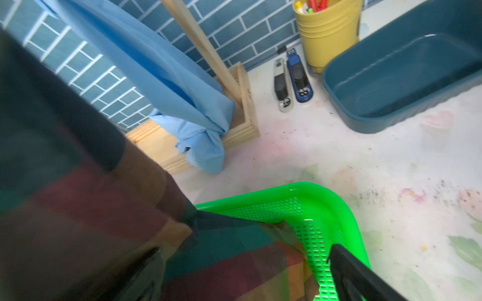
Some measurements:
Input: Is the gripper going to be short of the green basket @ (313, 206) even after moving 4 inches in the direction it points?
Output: Yes
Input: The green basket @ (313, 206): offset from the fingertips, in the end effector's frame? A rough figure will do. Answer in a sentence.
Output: The fingertips will meet the green basket @ (313, 206) after a gripper-frame move of 4 inches right, 4 inches down and 6 inches forward.
